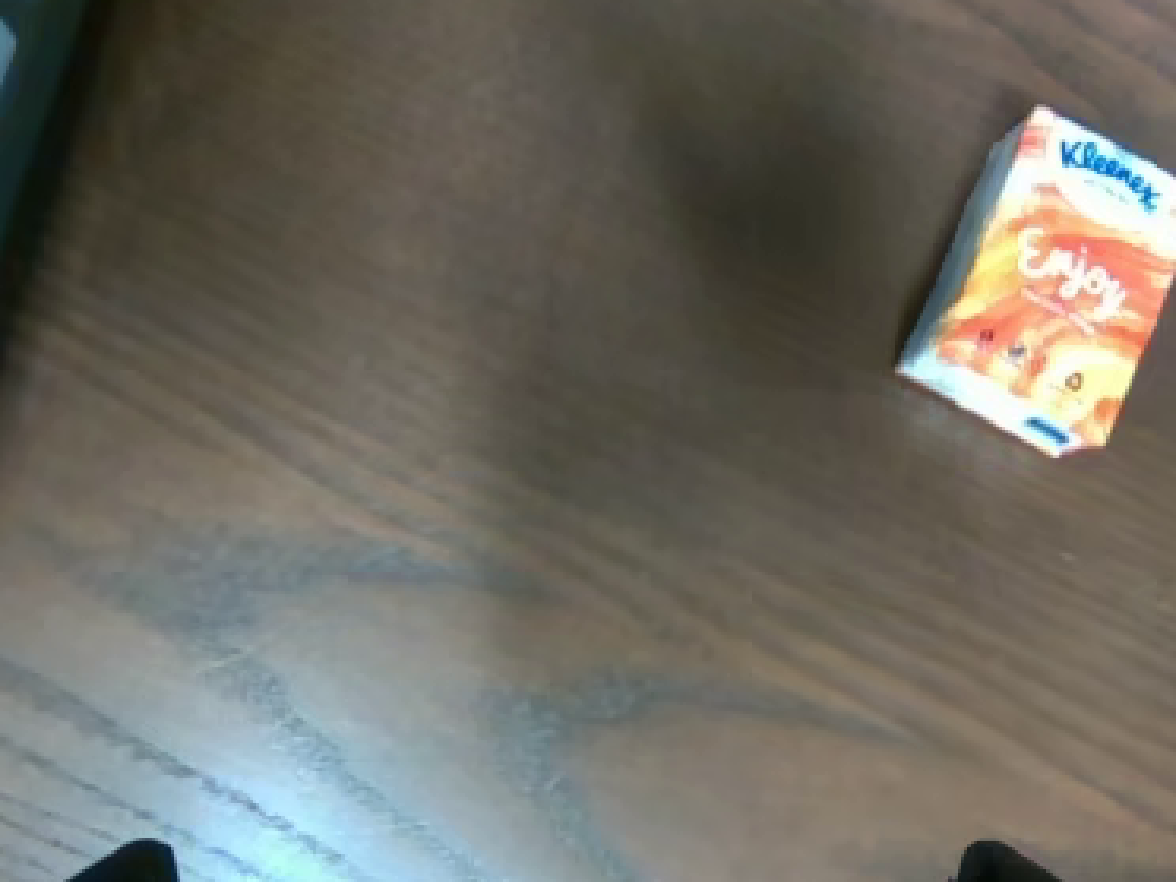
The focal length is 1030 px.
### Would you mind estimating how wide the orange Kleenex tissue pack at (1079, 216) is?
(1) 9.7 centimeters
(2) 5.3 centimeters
(2)

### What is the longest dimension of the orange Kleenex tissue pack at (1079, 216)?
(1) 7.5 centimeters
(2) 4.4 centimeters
(1)

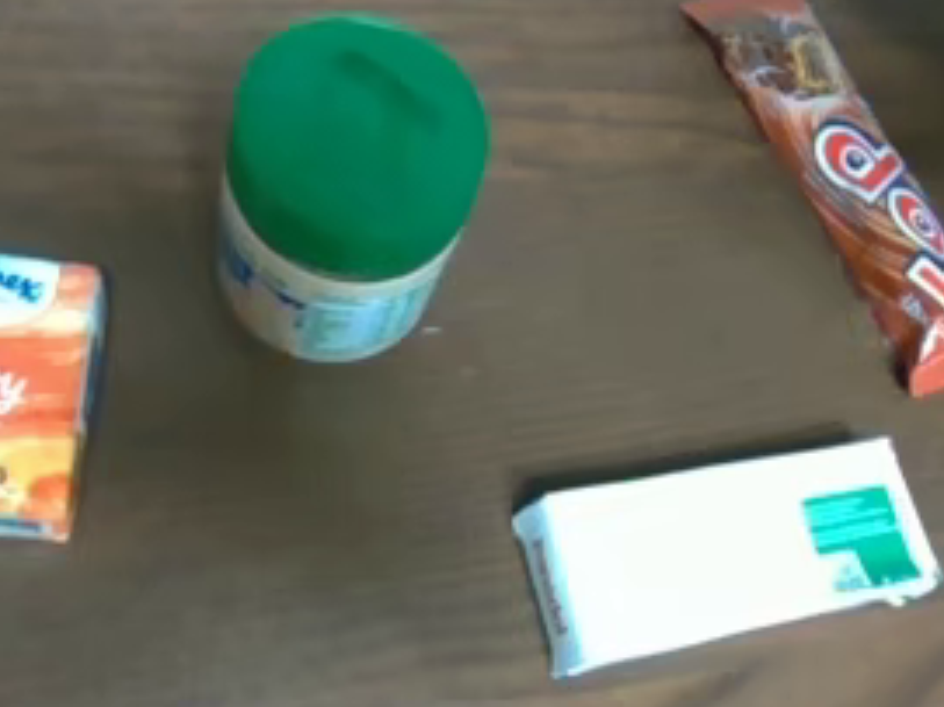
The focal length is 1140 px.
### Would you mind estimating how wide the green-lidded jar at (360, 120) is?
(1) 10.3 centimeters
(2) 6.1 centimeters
(2)

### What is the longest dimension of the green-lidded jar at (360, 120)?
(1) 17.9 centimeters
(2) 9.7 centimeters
(2)

